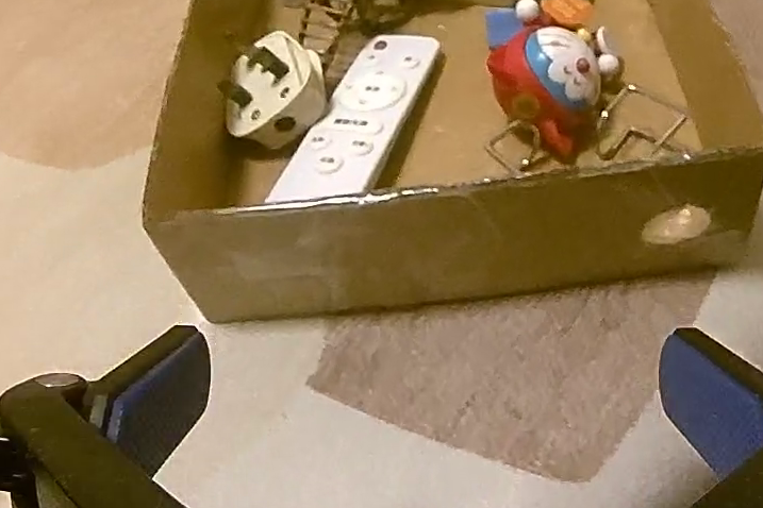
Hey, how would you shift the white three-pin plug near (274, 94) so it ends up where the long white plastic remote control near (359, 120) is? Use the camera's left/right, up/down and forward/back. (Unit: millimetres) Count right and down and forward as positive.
37, 12, -1
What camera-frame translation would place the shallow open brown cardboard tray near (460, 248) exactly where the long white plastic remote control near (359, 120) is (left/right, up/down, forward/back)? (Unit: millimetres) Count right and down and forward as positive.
-41, -45, 74
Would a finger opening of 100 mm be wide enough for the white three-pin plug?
yes
